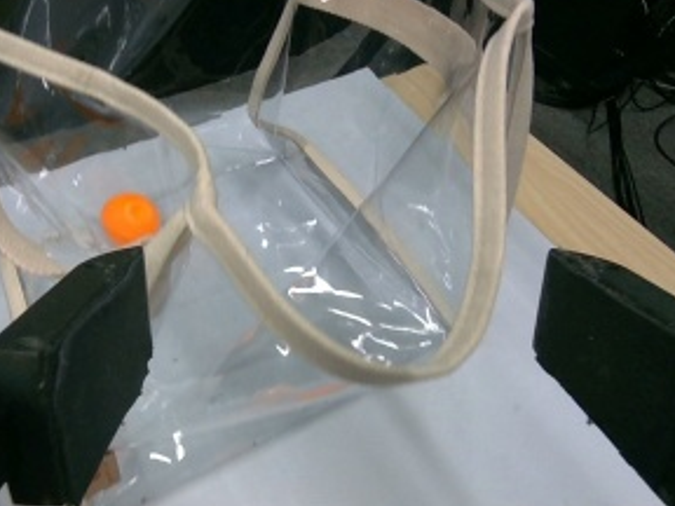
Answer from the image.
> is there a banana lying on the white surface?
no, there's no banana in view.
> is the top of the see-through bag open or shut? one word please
open
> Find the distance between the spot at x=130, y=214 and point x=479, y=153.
approximately 24.3 centimetres
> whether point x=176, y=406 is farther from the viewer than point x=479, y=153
yes
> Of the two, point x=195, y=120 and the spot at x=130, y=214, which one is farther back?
point x=195, y=120
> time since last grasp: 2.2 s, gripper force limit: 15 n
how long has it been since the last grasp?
2.2 seconds
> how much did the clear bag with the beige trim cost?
i can't tell what it cost from a photo.
